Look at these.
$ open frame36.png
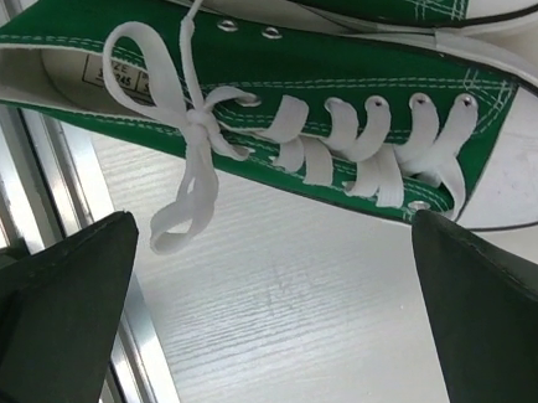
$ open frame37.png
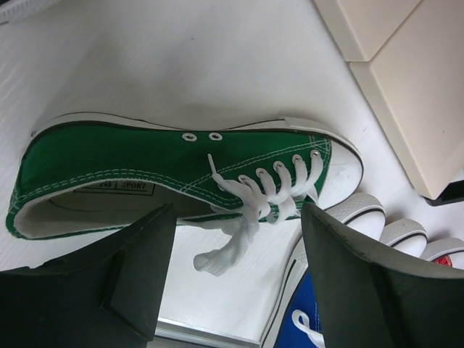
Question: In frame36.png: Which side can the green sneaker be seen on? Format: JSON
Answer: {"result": "right"}

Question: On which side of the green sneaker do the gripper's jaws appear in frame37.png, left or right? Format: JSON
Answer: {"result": "right"}

